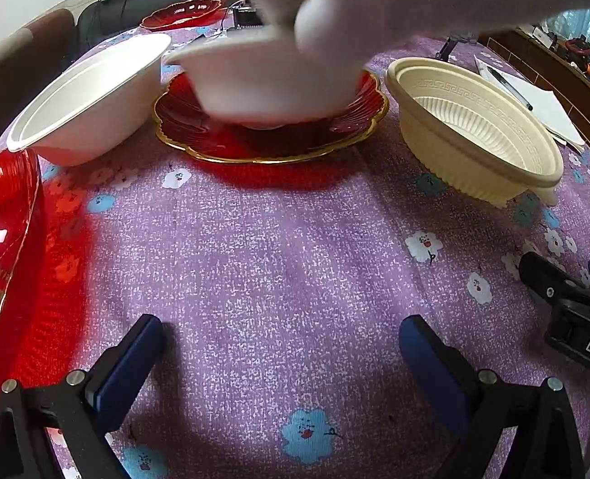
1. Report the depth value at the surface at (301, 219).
14.2cm
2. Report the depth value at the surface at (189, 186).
15.2cm
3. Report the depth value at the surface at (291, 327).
11.2cm
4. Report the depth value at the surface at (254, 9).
24.9cm
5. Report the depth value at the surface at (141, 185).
15.4cm
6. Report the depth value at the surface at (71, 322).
10.3cm
